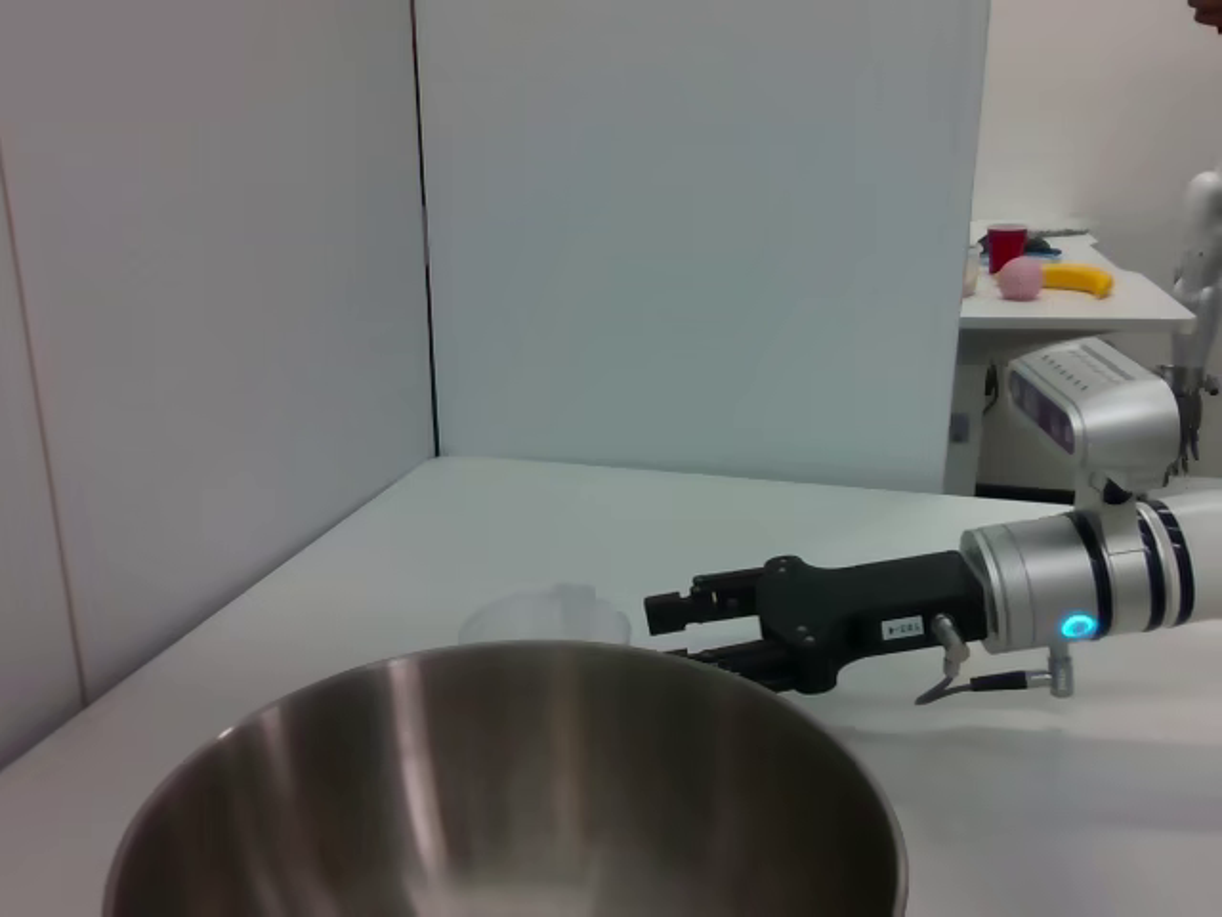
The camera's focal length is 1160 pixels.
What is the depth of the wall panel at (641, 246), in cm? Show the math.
Physical size: about 38.8 cm
Endpoints: (430, 246), (965, 246)
Size in the image = 965 - 430 = 535 px
Distance from the camera = focal length * physical size / size in the image = 1160 * 38.8 / 535 = 84.1 cm
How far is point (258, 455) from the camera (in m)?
0.701
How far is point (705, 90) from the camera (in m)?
0.806
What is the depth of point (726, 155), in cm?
81.5
